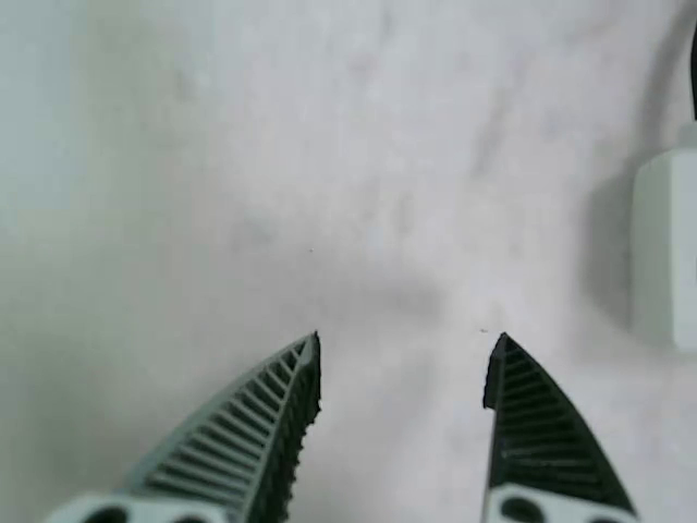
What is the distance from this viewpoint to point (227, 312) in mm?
141

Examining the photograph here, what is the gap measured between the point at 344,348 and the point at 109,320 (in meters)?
0.070

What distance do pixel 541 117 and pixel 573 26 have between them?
0.073 ft

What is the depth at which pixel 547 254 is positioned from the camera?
0.418 feet

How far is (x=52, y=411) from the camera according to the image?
152mm

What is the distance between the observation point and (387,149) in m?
0.130

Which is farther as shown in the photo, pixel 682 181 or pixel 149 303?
pixel 149 303

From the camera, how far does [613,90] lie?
121mm

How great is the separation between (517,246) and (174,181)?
0.310ft

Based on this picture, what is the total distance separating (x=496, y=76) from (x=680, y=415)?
0.099 m

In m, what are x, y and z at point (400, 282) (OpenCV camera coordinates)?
(0.017, 0.007, 0.133)

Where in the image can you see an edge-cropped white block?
(667,254)

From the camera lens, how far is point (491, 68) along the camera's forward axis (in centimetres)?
12.4

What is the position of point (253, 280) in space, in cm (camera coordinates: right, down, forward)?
(-2.4, 0.7, 13.9)

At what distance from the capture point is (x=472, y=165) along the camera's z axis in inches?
5.02

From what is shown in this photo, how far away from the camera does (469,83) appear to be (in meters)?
0.126

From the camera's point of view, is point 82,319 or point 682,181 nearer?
point 682,181
